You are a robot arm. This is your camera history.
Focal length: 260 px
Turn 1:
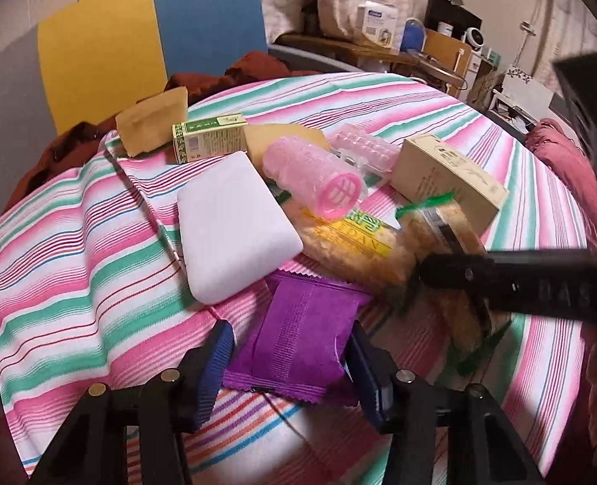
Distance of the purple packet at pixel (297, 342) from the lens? It's 3.9 inches away.
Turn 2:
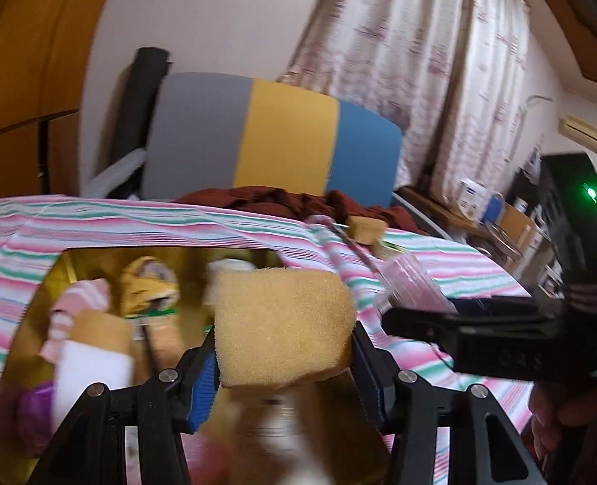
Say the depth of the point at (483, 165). The point at (483, 165) sits about 56.3 inches away.
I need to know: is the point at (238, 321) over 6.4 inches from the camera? No.
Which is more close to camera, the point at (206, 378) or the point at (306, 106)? That's the point at (206, 378).
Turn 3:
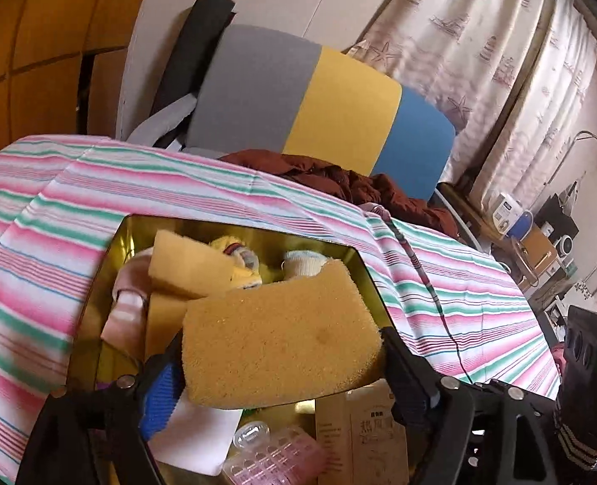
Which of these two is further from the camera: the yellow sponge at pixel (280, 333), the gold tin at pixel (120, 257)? the gold tin
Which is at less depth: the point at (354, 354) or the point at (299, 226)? The point at (354, 354), it seems.
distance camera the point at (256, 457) The camera is 4.9 inches from the point at (256, 457).
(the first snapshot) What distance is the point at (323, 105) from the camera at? It's 13.0 inches away.
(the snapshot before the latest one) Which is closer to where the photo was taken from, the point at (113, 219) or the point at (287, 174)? The point at (113, 219) is closer to the camera.
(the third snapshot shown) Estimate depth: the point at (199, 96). Approximately 31.2 inches.
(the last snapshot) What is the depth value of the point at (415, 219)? 29.1 inches or so.
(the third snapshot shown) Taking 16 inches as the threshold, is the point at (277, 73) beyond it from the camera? Yes.
